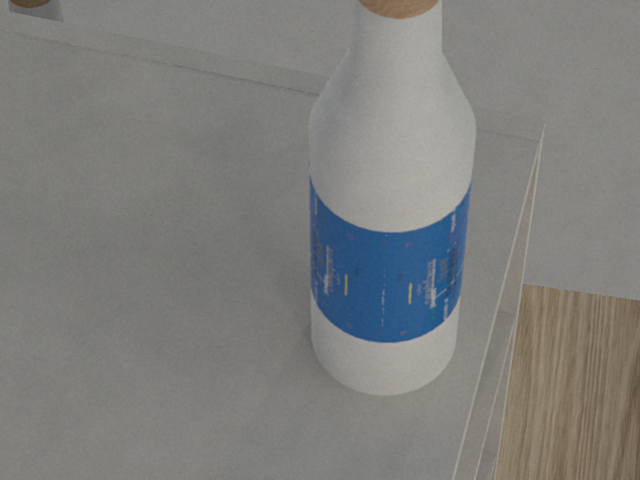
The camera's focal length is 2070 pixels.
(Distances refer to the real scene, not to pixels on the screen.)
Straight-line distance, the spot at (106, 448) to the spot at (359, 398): 104 mm.
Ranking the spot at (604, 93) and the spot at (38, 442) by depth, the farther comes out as the spot at (604, 93).
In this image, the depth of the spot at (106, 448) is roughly 825 mm.
